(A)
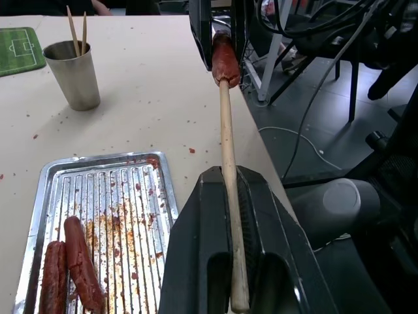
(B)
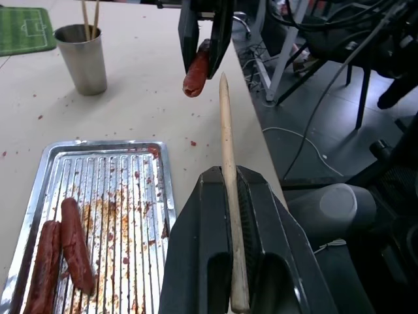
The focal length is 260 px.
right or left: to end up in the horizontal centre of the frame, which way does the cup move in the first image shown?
Right
